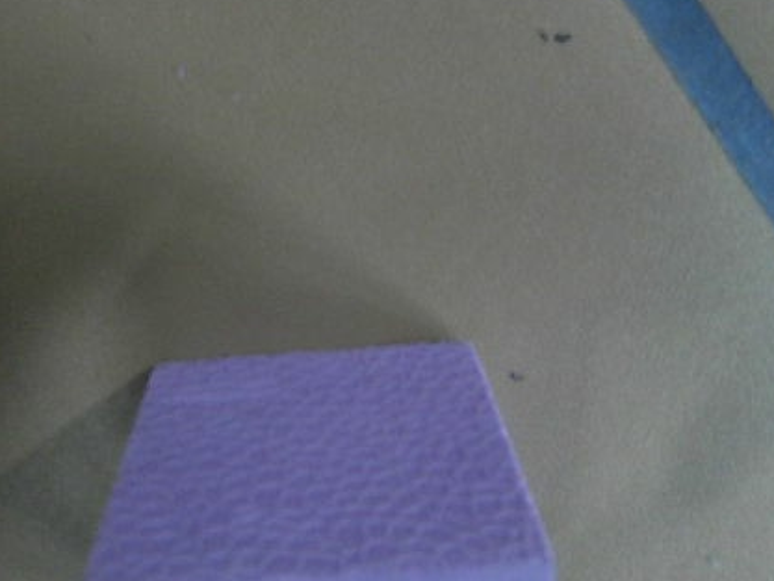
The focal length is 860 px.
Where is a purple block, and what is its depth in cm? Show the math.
Position in the image: (314, 502)
Endpoints: (112, 499), (529, 499)
Apparent span = 529 - 112 = 417 px
Physical span ≈ 5.8 cm
Depth = focal length · physical span / apparent span = 860 · 5.8 / 417 = 12.0 cm
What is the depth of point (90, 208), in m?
0.155
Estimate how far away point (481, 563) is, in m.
0.105
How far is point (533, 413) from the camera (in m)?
0.169
